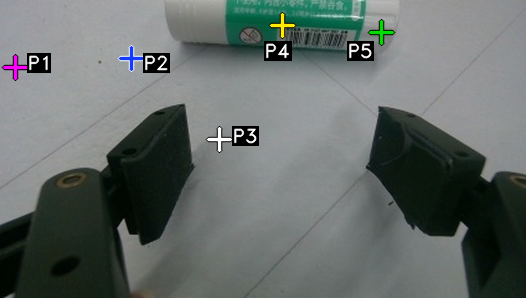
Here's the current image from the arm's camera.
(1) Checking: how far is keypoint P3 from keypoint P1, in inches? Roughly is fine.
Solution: 4
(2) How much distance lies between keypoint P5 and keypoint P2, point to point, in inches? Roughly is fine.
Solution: 4
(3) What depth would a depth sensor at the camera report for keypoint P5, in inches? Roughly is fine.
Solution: 4
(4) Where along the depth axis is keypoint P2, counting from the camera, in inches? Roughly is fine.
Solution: 5
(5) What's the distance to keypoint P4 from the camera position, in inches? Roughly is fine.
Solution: 4
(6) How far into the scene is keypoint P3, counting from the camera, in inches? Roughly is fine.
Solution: 5
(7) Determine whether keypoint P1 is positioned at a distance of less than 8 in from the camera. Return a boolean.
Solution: True
